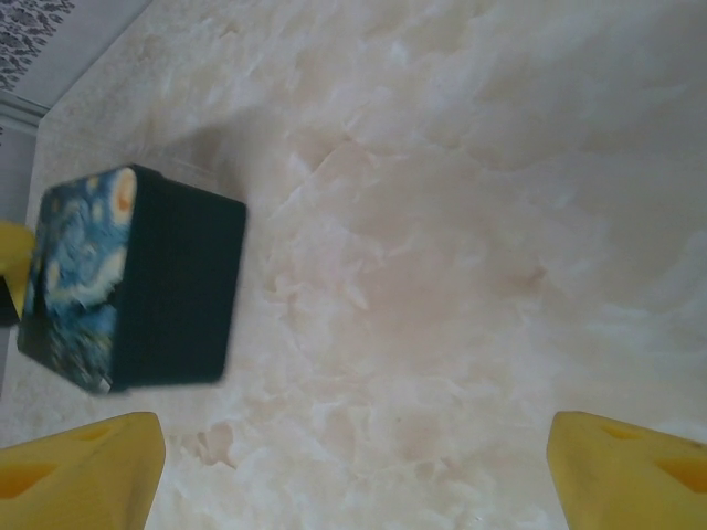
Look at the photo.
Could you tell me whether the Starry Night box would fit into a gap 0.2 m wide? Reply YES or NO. YES
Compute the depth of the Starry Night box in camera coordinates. 0.234 m
